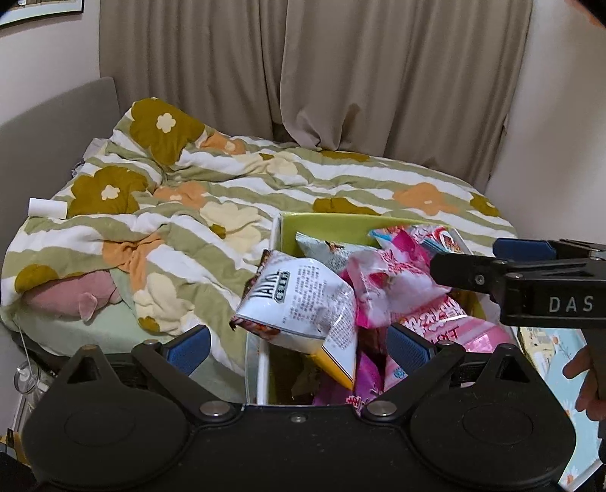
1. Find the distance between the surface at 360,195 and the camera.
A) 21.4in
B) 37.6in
B)
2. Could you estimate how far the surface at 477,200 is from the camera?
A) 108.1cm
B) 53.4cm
A)
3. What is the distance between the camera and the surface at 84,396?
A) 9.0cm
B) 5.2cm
B)
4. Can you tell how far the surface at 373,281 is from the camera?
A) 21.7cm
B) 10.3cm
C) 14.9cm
A)
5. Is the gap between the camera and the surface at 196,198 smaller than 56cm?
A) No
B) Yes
A)
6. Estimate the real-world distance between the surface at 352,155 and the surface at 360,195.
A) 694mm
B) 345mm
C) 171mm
B)
